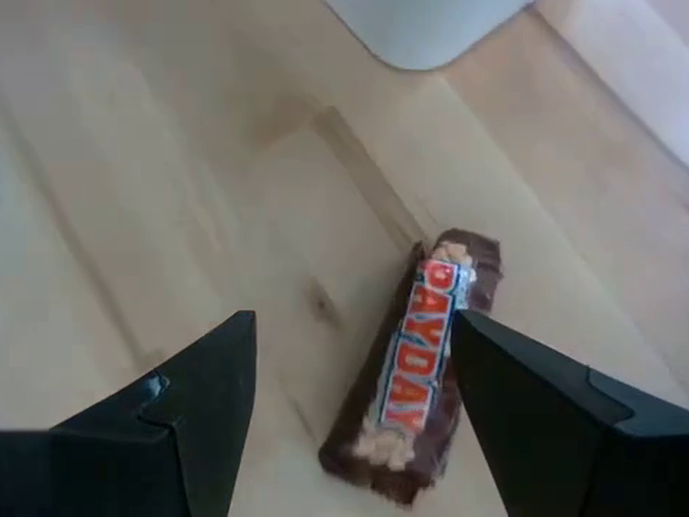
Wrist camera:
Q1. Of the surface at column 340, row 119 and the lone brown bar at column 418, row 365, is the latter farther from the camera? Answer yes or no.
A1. No

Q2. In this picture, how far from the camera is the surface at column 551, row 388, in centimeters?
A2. Close to 7.1 centimeters.

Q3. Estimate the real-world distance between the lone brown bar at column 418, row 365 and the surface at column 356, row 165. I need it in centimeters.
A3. They're about 8.3 centimeters apart.

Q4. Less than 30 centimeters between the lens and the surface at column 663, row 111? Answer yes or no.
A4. Yes

